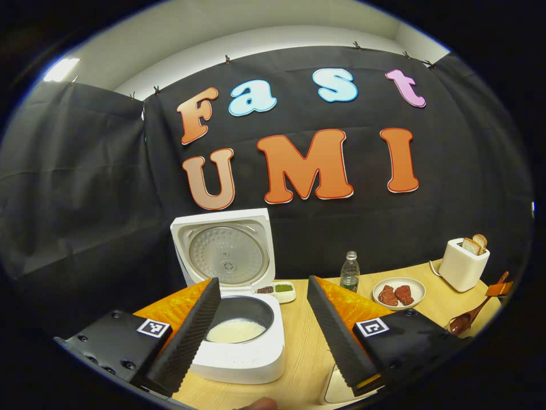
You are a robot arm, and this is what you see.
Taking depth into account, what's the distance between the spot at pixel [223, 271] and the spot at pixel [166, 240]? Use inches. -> Around 29.1 in.
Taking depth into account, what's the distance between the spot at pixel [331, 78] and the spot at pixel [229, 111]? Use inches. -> Around 20.4 in.
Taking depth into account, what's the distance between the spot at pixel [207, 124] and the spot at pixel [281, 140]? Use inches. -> Around 16.7 in.
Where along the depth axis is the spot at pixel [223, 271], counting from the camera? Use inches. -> Around 17.2 in.
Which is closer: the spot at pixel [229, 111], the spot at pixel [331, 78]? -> The spot at pixel [331, 78].
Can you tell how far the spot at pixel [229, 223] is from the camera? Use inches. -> Around 15.1 in.
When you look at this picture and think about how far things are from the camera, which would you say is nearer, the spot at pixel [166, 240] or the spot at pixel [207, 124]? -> The spot at pixel [207, 124].
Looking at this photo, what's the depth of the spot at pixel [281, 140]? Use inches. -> Around 27.6 in.
